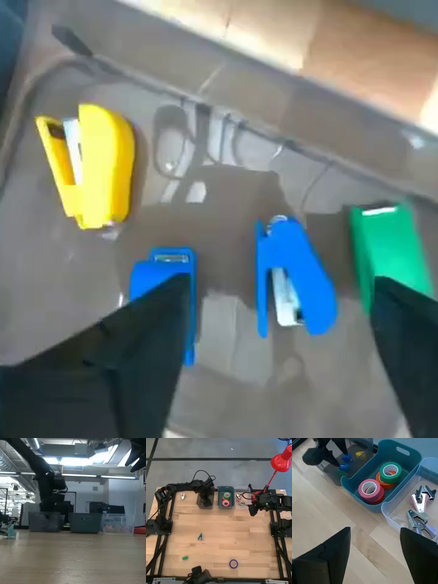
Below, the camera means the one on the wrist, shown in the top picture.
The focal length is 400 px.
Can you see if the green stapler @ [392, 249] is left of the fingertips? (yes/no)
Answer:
no
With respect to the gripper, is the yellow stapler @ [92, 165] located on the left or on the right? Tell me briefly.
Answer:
Left!
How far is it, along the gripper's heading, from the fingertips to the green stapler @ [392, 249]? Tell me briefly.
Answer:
Roughly 16 millimetres ahead of the tips.
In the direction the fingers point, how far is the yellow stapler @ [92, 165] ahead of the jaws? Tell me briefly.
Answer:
The yellow stapler @ [92, 165]: 21 millimetres.
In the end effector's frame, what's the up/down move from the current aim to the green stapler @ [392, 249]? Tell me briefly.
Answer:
Looks like 6 millimetres up.
